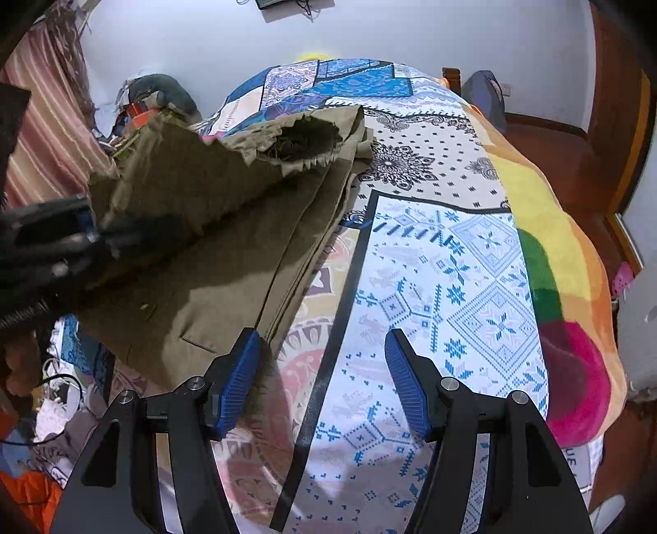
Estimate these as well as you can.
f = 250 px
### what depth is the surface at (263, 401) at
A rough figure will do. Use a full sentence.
In camera coordinates, the surface at (263, 401) has a depth of 11 cm.

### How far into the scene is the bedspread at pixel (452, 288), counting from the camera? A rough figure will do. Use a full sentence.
Along the camera's viewing axis, the bedspread at pixel (452, 288) is 14 cm out.

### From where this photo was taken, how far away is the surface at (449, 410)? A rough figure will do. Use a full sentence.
Looking through the camera, the surface at (449, 410) is about 6 cm away.

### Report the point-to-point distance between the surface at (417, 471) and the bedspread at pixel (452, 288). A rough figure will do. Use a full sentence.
The distance of the surface at (417, 471) from the bedspread at pixel (452, 288) is about 11 cm.

